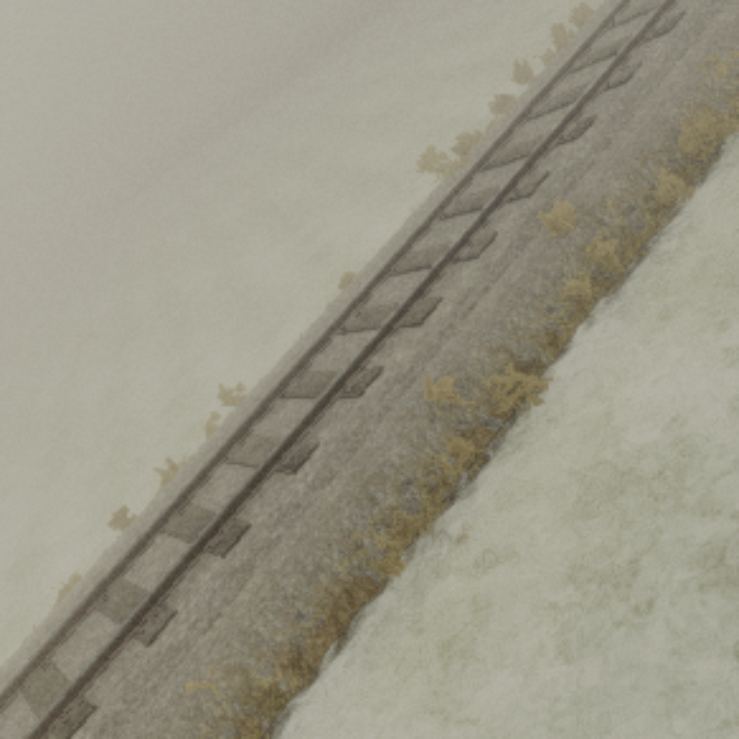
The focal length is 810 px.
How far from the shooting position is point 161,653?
8882 millimetres

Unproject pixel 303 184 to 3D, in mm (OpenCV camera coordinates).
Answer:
(-2555, -6480, 29563)

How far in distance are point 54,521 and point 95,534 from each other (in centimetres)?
293

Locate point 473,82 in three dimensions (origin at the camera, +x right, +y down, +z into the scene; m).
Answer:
(2.73, -8.10, 24.95)

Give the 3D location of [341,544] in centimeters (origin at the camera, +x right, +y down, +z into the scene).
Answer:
(-36, 198, 904)

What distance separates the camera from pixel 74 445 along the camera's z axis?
75.0ft

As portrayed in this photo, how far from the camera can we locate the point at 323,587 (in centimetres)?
875

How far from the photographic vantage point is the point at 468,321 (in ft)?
36.9

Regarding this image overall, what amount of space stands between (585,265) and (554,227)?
2.60ft

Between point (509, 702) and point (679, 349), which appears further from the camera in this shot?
point (679, 349)

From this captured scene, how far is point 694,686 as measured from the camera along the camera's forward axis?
660 cm

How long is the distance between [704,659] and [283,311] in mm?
14616

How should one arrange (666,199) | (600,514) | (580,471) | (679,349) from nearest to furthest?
(600,514), (580,471), (679,349), (666,199)

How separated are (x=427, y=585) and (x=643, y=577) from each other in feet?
7.37

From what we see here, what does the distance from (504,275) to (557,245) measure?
0.76 m

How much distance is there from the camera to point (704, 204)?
1169 centimetres

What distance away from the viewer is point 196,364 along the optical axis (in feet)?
70.0

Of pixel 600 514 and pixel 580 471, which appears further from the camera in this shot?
pixel 580 471

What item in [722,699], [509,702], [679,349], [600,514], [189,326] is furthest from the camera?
[189,326]

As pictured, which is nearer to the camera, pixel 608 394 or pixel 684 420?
pixel 684 420
